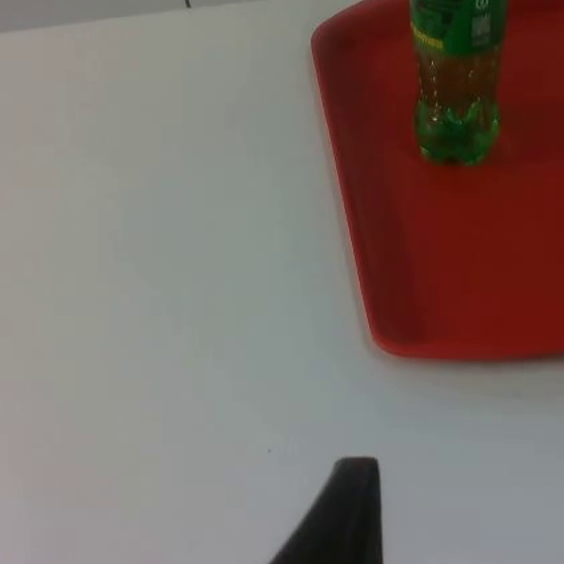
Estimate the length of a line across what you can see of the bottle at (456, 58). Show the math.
Physical size ≈ 5.2 cm
Opposite edges: (416, 58), (499, 58)
Size in pixels = 499 - 416 = 83 px
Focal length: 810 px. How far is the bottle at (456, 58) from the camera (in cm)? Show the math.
Depth = focal length * physical size / size in pixels = 810 * 5.2 / 83 = 50.7 cm
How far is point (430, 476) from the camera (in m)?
0.428
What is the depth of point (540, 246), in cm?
52.3
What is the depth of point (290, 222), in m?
0.549
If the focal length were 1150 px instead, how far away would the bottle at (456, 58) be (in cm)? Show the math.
Depth = focal length * physical size / size in pixels = 1150 * 5.2 / 83 = 72.0 cm
